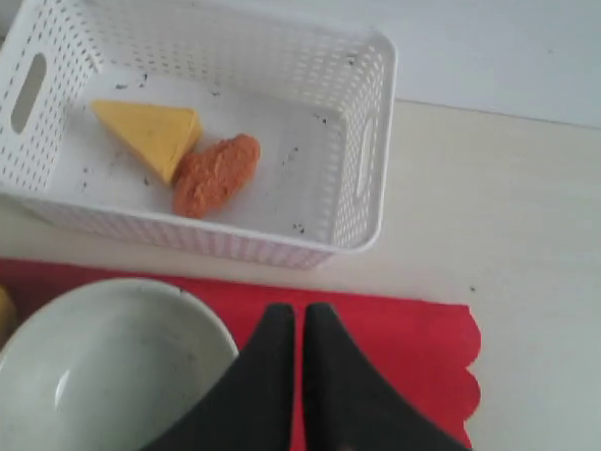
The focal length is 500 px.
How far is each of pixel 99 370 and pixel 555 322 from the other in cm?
29.9

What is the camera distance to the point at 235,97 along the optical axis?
1.204 feet

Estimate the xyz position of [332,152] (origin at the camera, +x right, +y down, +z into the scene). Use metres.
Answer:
(0.023, -0.054, 0.364)

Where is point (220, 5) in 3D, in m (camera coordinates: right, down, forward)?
(-0.047, -0.130, 0.291)

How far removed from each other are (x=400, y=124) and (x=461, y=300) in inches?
5.45

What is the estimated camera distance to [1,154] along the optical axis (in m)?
0.273

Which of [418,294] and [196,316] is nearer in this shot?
[196,316]

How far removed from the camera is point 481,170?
0.382 meters

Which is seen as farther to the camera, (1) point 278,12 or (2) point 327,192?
(2) point 327,192

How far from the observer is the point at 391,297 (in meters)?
0.331

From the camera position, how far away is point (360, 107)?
1.117 ft

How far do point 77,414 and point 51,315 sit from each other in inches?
2.62

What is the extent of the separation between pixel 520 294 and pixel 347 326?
0.419 ft

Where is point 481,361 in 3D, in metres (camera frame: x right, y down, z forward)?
(0.119, 0.090, 0.340)

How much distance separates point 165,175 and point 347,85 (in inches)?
5.40

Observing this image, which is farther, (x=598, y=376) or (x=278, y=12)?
(x=598, y=376)

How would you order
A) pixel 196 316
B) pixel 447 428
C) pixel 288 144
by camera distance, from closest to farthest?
1. pixel 196 316
2. pixel 447 428
3. pixel 288 144

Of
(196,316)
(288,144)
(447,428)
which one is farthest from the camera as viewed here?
(288,144)

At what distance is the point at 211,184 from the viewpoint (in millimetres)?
317

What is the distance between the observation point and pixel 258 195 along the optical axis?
13.66 inches

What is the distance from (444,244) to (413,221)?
0.027 m

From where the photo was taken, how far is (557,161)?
393mm

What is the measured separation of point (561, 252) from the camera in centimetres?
37.1
